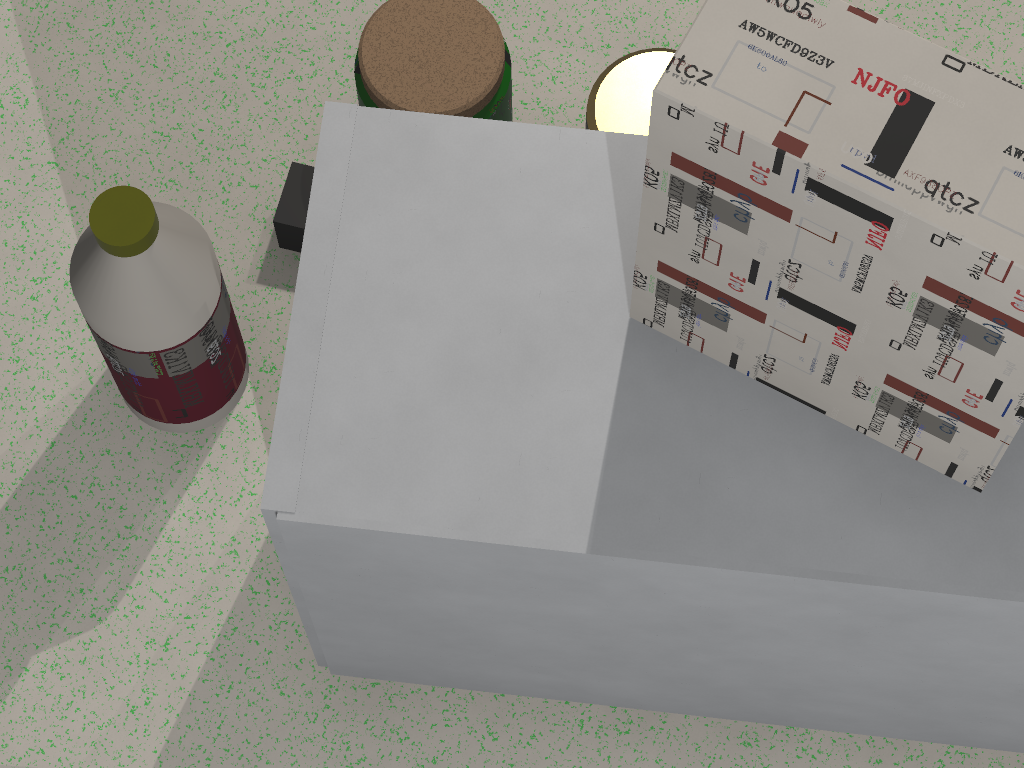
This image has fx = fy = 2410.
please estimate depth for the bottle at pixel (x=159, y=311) 113.1 cm
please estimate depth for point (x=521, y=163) 102.0 cm
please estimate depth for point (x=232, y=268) 130.5 cm
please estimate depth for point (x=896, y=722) 118.1 cm
